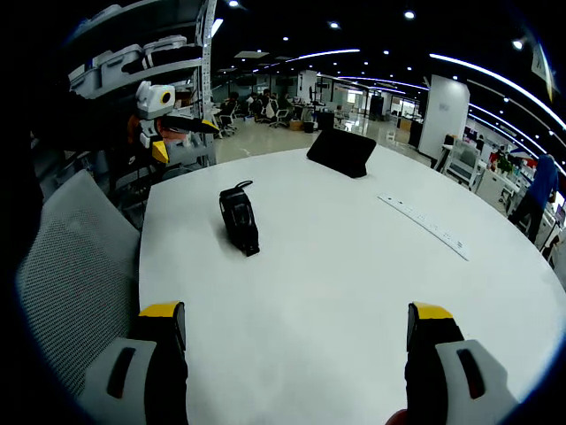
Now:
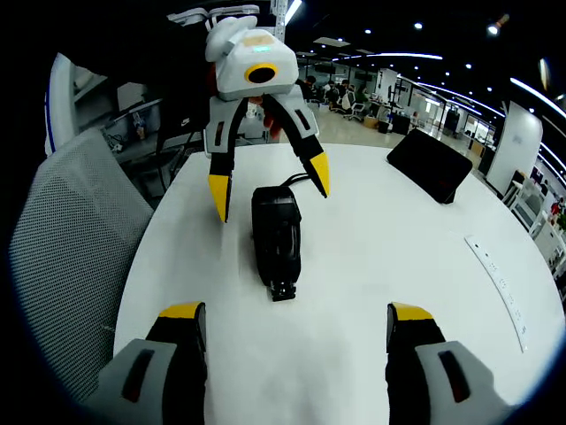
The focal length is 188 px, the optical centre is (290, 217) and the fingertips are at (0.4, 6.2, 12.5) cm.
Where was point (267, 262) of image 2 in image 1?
[237, 233]
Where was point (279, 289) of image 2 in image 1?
[249, 246]
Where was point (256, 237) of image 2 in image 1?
[226, 221]
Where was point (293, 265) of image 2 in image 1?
[253, 229]
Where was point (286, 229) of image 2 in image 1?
[243, 208]
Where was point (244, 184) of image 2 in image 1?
[203, 199]
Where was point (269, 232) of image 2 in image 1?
[235, 212]
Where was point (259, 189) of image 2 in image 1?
[223, 191]
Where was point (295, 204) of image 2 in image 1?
[246, 195]
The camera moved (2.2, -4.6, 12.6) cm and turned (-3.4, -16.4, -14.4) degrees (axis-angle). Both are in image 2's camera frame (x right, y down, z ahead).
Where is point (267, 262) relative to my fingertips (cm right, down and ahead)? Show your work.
Match in image 1: (237, 233)
Lens distortion: small
With the camera's turn undone = (237, 233) rotated by (3.4, 16.4, 14.4) degrees = (291, 215)
Shift in y = 215 - 262 = -47 px
Pixels from centre = 215 - 217 = -2 px
Depth = (focal length · move down - pixels from centre · move ahead) / shift = (188 · (-4.6) - (-2) · 12.6) / (-47) = (-864.8 - (-25.2)) / (-47) = -839.6 / (-47) = 17.9 cm
Right of the camera = (x - centre x) · depth / focal length = (267 - 290) · 17.9 / 188 = -2.2 cm
Down from the camera = (y - centre y) · depth / focal length = (262 - 217) · 17.9 / 188 = 4.3 cm
Offset = (right, down, depth) - fingertips = (-2.2, 4.3, 17.9) - (0.4, 6.2, 12.5) = (-2.6, -1.9, 5.4) cm
Would closing now pinch that exact spot? no
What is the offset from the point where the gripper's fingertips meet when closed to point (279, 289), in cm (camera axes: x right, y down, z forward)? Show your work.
Match in image 1: (249, 246)
Lens distortion: small
With the camera's turn undone = (249, 246) rotated by (3.4, 16.4, 14.4) degrees = (299, 230)
Shift in y = 230 - 289 = -59 px
Pixels from centre = 230 - 217 = 13 px
Depth = (focal length · move down - pixels from centre · move ahead) / shift = (188 · (-4.6) - 13 · 12.6) / (-59) = (-864.8 - 163.8) / (-59) = -1028.6 / (-59) = 17.4 cm
Right of the camera ≈ -1.0 cm
Down from the camera ≈ 7.0 cm
Offset = (right, down, depth) - fingertips = (-1.0, 7.0, 17.4) - (0.4, 6.2, 12.5) = (-1.4, 0.8, 4.9) cm
Would closing now pinch that exact spot? no
